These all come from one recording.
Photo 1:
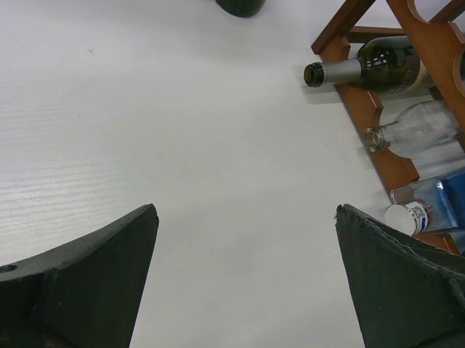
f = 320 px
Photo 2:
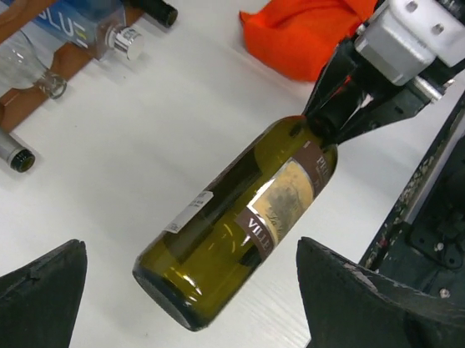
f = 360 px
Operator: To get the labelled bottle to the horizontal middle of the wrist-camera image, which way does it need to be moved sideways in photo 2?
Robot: right
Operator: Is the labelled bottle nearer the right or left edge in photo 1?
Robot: right
